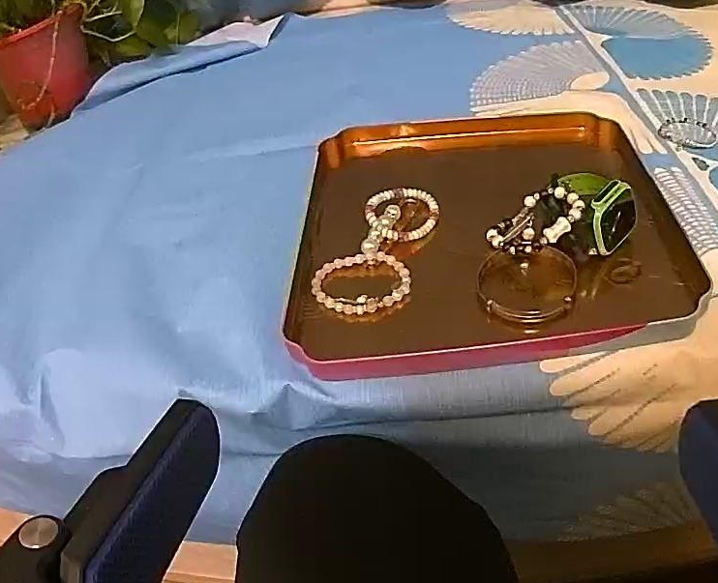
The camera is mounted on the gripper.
Which is farther from the spot the photo was taken from, the green watch at (606, 214) or the potted plant at (33, 46)? Answer in JSON. -> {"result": "potted plant"}
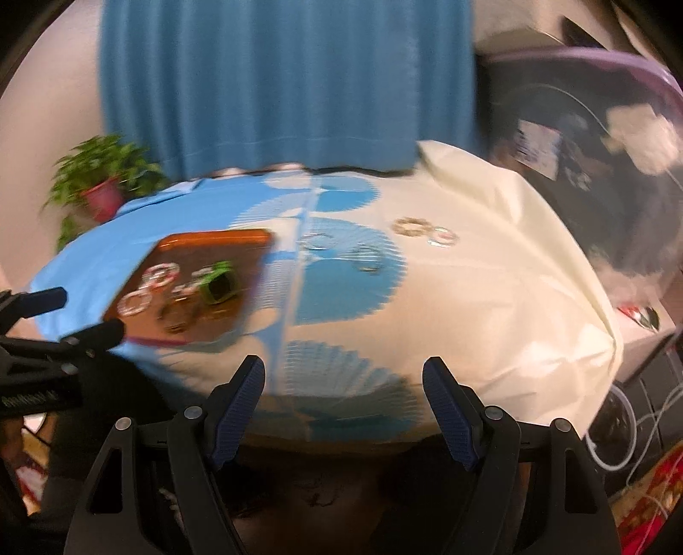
Which is farther from the spot the photo was taken from, the slack tablecloth at (470, 342) or the table at (491, 299)? Answer in JSON. -> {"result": "table"}
